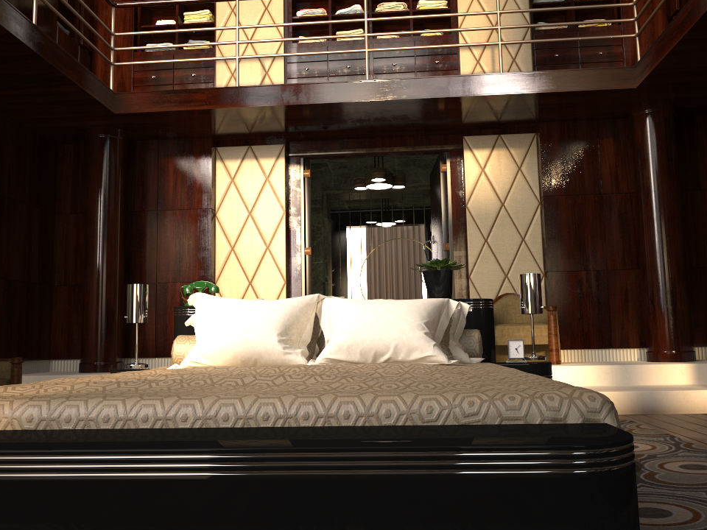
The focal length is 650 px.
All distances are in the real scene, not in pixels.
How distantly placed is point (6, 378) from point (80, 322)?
1.47 meters

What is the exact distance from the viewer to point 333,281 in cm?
730

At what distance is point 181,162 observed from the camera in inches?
216

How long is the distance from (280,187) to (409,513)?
4747mm

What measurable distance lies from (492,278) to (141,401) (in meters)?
4.32

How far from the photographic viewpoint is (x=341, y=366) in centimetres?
209

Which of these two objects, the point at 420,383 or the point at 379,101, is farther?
the point at 379,101

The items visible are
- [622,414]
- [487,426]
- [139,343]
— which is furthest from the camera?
[139,343]

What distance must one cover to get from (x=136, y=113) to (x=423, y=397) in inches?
171

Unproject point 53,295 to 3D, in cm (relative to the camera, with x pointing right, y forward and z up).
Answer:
(-250, 544, -25)

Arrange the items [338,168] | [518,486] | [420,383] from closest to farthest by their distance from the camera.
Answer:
[518,486], [420,383], [338,168]

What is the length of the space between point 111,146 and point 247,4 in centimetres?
174

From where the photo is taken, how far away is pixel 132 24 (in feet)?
19.1

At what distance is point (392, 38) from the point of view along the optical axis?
5634 mm

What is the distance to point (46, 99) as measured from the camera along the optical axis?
4.57 m

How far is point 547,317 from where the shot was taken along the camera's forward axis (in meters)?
4.82

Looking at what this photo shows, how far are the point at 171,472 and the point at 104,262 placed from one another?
176 inches

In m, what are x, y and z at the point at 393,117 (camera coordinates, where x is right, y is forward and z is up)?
(0.31, 5.10, 1.15)

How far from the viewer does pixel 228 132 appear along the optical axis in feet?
17.6

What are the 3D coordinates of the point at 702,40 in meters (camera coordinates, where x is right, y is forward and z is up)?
(2.07, 3.86, 1.33)

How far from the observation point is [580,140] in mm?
5236

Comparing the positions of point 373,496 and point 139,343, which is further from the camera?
point 139,343

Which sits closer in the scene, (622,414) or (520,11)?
(622,414)
